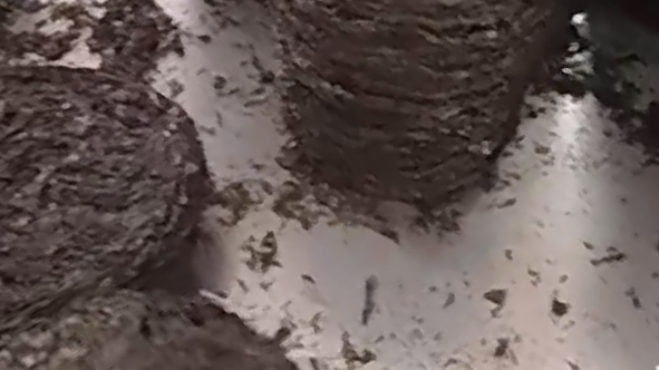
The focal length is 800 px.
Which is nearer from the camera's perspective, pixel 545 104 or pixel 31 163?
pixel 31 163

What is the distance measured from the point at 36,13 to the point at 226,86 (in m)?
0.20

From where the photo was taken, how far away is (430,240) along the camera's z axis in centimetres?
59.7

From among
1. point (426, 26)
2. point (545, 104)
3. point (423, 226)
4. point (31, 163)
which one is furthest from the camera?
point (545, 104)

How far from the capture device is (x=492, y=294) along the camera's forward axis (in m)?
0.57

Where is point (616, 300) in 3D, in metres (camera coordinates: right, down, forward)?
(0.204, 0.082, 0.570)

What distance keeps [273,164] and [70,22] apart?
0.25 metres

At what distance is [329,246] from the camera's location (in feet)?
1.96

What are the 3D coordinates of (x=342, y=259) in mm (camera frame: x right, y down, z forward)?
(10, 53, 591)

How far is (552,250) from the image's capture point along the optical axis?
59.4 centimetres

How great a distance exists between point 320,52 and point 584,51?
293mm

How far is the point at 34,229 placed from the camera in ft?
1.63

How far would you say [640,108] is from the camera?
0.67 m

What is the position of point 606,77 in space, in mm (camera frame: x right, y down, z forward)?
(242, -94, 685)

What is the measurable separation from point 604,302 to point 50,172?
0.39 meters

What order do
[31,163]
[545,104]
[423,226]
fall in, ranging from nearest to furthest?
1. [31,163]
2. [423,226]
3. [545,104]

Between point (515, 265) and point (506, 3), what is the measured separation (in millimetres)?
205

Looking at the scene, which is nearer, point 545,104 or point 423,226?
point 423,226

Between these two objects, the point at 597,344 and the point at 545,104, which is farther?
the point at 545,104

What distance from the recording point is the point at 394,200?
24.13 inches

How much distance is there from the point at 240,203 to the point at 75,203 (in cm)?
14.6

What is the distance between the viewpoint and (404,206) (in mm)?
611

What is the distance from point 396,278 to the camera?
1.900 feet
